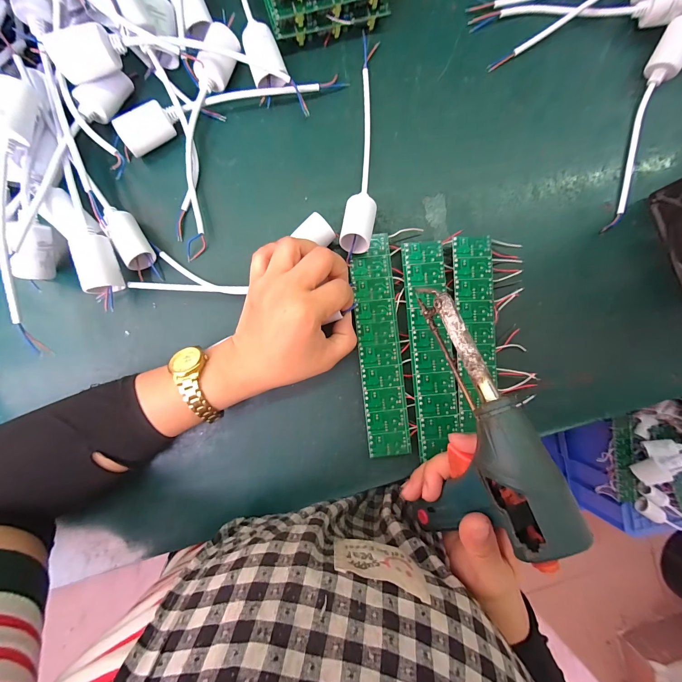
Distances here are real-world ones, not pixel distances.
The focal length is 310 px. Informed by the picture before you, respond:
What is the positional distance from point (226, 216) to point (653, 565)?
1.868 metres

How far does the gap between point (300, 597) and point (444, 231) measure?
0.306 meters

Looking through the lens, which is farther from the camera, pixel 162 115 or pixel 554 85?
pixel 554 85

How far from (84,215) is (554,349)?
0.443 metres

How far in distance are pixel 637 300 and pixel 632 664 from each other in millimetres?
1706

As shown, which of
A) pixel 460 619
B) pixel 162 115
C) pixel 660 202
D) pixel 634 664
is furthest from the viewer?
pixel 634 664

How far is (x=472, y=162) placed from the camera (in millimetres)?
308

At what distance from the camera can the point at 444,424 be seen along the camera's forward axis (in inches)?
11.33

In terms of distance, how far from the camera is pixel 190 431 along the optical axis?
0.288 metres

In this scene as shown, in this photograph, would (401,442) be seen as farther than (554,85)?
No

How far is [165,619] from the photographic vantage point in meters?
0.166

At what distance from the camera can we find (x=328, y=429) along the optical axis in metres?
0.293

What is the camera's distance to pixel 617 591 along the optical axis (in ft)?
4.235

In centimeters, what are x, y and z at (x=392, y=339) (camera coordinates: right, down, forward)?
(4.8, -0.1, 28.7)

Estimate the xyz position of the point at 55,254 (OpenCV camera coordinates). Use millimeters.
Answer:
(-249, -76, 274)

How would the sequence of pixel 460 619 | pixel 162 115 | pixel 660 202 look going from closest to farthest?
pixel 460 619
pixel 162 115
pixel 660 202

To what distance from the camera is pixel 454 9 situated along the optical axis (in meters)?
0.311

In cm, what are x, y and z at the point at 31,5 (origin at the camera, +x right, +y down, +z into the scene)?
(-23.6, -25.6, 23.9)

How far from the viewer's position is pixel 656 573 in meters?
1.198

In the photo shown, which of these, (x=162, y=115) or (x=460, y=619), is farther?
(x=162, y=115)

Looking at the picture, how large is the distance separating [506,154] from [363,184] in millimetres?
151

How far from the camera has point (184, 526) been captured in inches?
11.28

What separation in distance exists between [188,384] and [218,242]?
140 mm
